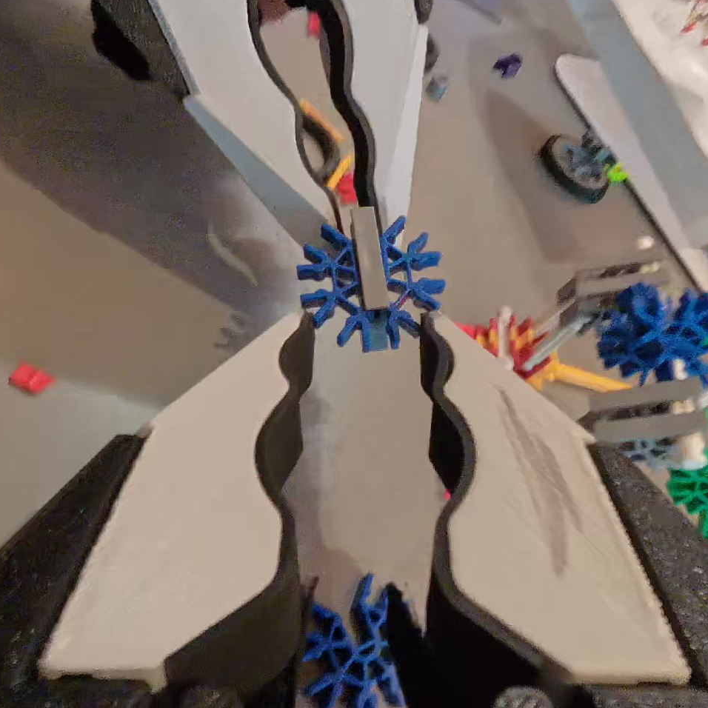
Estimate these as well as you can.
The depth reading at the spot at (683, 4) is 258 mm.
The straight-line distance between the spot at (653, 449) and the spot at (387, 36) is 132 mm.
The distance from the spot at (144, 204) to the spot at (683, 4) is 239 mm.
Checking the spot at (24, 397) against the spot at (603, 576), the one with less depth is the spot at (603, 576).
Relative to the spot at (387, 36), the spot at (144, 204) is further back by 60 mm.
